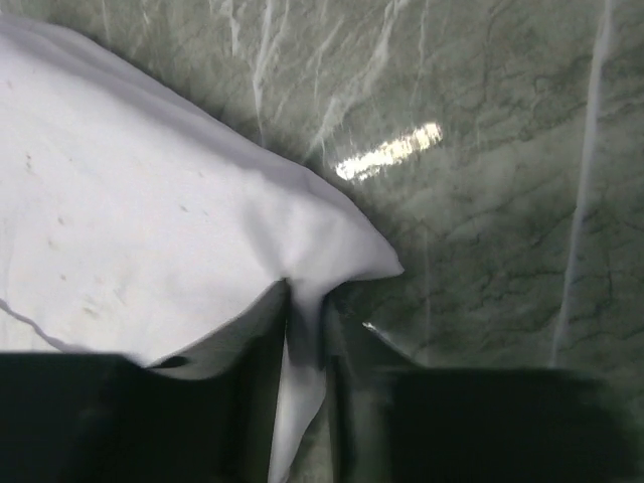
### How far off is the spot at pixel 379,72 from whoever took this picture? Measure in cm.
roughly 13 centimetres

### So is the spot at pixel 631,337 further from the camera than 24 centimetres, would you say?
nope

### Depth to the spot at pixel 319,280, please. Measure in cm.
roughly 14 centimetres

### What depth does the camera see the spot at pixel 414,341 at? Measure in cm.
roughly 14 centimetres

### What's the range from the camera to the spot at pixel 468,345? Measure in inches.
roughly 5 inches

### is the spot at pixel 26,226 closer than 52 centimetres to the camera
yep

